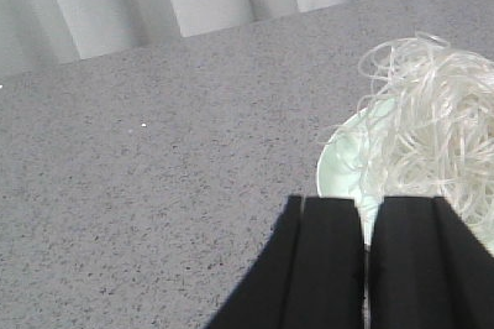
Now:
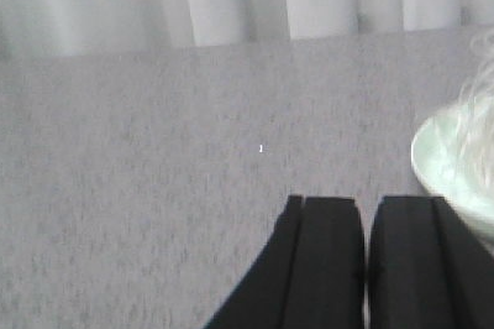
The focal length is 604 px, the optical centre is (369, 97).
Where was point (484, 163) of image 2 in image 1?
[388, 185]
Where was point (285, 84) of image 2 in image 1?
[183, 98]
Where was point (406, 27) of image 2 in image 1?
[301, 7]
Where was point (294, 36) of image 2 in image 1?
[185, 33]
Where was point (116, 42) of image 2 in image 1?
out of view
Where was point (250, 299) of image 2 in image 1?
on the gripper
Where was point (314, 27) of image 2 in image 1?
[205, 21]
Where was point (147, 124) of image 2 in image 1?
[39, 170]
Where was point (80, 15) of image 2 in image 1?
out of view
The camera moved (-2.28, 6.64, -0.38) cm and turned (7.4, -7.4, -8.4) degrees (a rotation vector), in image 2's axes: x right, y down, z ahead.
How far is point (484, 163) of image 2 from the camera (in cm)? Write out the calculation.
Match in image 1: (388, 185)
Lens distortion: small
With the camera's turn undone = (388, 185) rotated by (-7.4, 7.4, 8.4) degrees = (449, 276)
Parallax in y = 276 - 163 = 113 px
Pixels from centre = 276 - 97 = 179 px
Depth = (focal length · move down - pixels from centre · move ahead) / parallax = (604 · 6.64 - 179 · (-0.38)) / 113 = (4010.56 - (-68.02)) / 113 = 4078.58 / 113 = 36.1 cm
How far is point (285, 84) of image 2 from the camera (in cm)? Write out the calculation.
Match in image 1: (183, 98)
Lens distortion: small
With the camera's turn undone = (183, 98) rotated by (-7.4, 7.4, 8.4) degrees = (261, 154)
Parallax in y = 154 - 84 = 70 px
Pixels from centre = 154 - 97 = 57 px
Depth = (focal length · move down - pixels from centre · move ahead) / parallax = (604 · 6.64 - 57 · (-0.38)) / 70 = (4010.56 - (-21.66)) / 70 = 4032.22 / 70 = 57.6 cm
